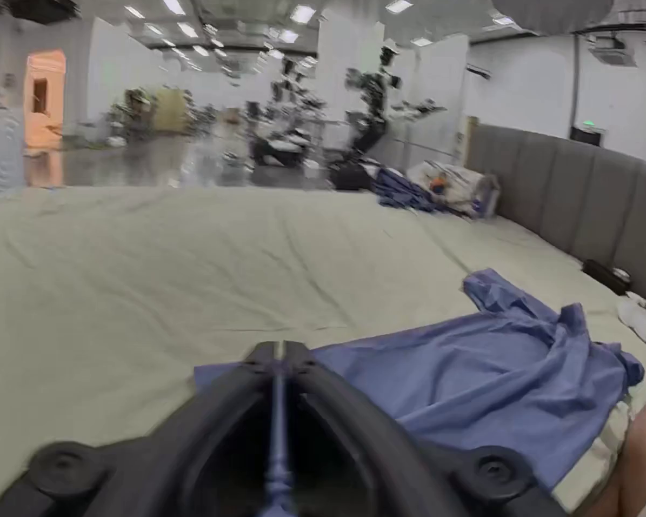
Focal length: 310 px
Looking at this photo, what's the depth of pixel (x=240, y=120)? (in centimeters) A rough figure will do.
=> 658
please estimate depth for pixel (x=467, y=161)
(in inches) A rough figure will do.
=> 49
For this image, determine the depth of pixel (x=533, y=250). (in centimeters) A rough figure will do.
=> 81
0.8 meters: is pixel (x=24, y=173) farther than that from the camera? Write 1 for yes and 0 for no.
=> 1
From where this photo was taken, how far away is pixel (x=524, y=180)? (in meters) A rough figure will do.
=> 0.98
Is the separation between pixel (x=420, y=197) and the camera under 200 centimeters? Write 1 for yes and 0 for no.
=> 1
